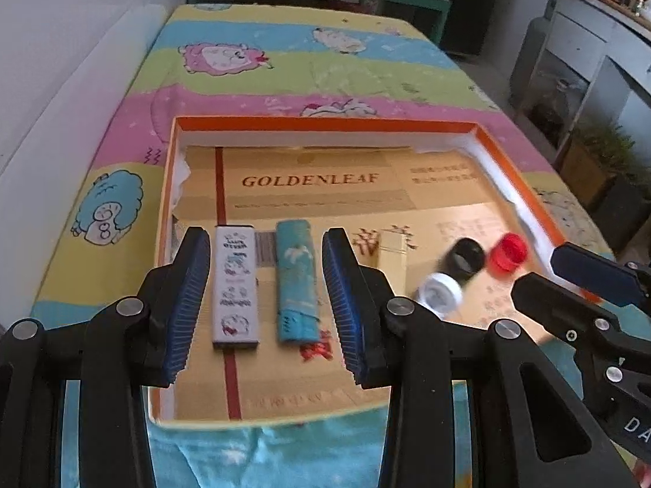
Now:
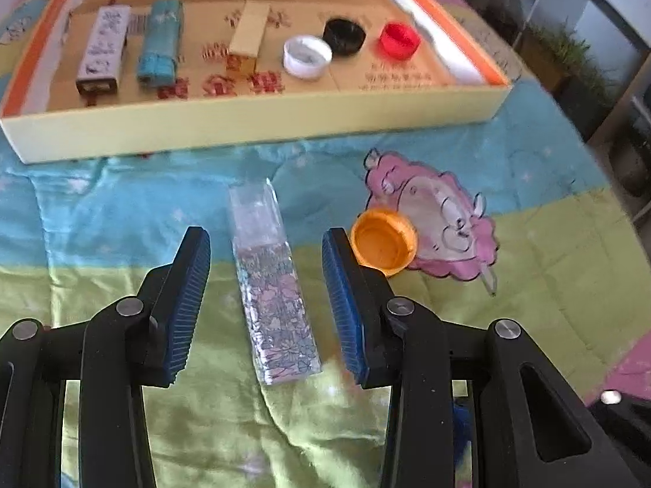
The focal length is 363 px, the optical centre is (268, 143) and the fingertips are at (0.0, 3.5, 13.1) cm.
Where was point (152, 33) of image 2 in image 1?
[287, 274]
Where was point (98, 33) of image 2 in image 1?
[224, 271]
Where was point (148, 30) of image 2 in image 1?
[279, 267]
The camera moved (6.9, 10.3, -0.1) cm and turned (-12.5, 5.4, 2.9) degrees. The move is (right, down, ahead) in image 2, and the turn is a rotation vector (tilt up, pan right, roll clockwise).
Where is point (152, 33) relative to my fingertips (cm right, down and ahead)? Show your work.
Match in image 1: (287, 274)
Lens distortion: too large to triangulate
Depth ≈ 21.6 cm
Right of the camera ≈ -7.4 cm
Down from the camera ≈ -7.0 cm
Offset = (right, down, depth) − fingertips = (-7.4, -7.0, 21.6) − (0.0, 3.5, 13.1) = (-7.4, -10.5, 8.5) cm
Would closing now pinch that exact spot? no
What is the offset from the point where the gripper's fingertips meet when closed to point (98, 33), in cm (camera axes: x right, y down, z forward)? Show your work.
Match in image 1: (224, 271)
Lens distortion: too large to triangulate
Depth ≈ 21.1 cm
Right of the camera ≈ -11.1 cm
Down from the camera ≈ -7.2 cm
Offset = (right, down, depth) − fingertips = (-11.1, -7.2, 21.1) − (0.0, 3.5, 13.1) = (-11.1, -10.7, 8.0) cm
Would closing now pinch that exact spot? no
